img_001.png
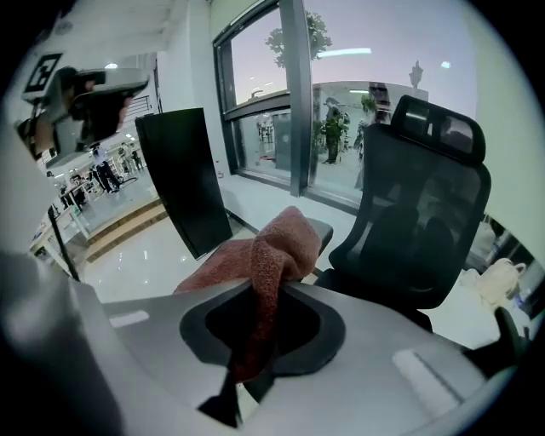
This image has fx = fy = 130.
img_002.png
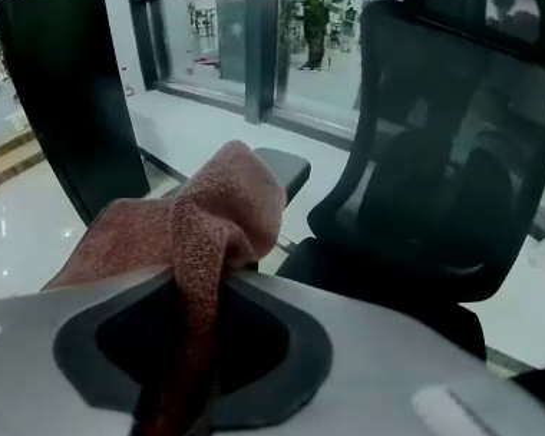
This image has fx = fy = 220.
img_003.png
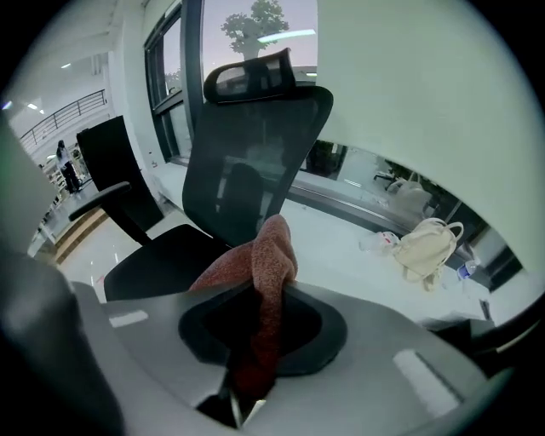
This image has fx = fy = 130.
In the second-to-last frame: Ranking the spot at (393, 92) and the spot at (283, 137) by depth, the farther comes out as the spot at (283, 137).
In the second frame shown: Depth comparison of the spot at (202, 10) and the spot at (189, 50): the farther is the spot at (189, 50).
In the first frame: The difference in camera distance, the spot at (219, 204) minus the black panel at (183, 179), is 0.270 m.
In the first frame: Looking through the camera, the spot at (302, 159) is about 0.793 m away.
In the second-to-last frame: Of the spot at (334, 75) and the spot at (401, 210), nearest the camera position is the spot at (401, 210).
